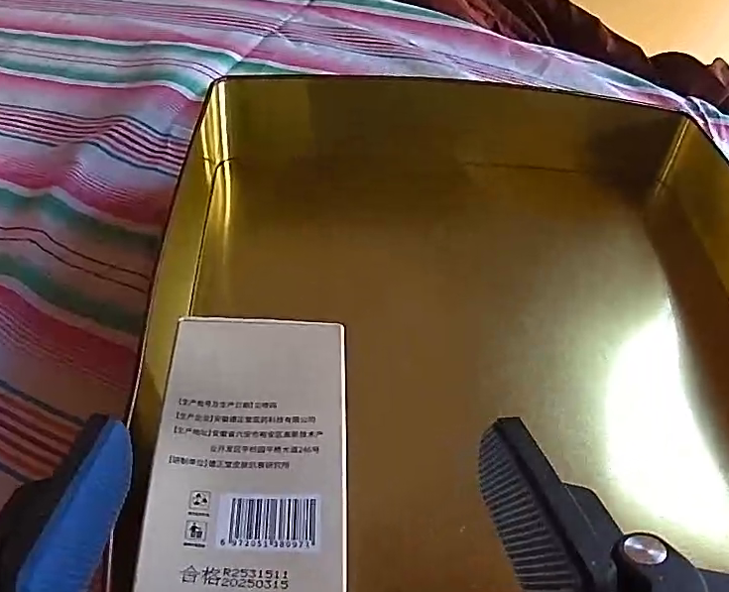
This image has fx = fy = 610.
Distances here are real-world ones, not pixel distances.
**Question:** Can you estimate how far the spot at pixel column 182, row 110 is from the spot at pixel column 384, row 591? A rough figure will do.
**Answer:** Close to 297 millimetres.

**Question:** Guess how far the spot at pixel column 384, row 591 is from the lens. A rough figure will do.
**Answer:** Estimated at 184 millimetres.

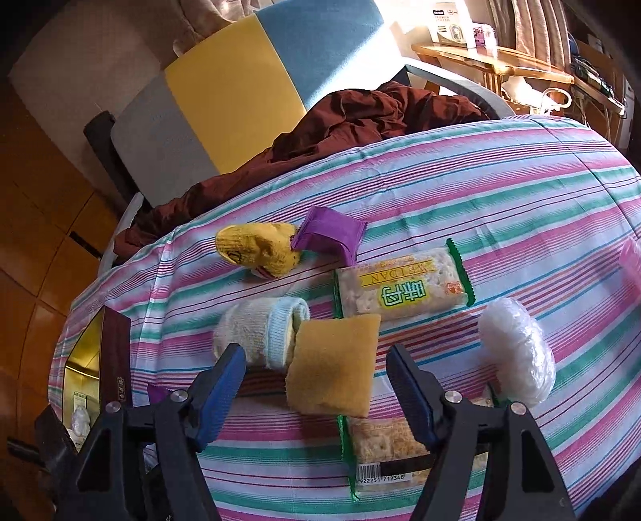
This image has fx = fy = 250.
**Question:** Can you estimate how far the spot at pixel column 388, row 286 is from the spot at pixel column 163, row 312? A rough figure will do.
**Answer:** Close to 299 millimetres.

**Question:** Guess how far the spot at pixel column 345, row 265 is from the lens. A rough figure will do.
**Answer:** Estimated at 212 millimetres.

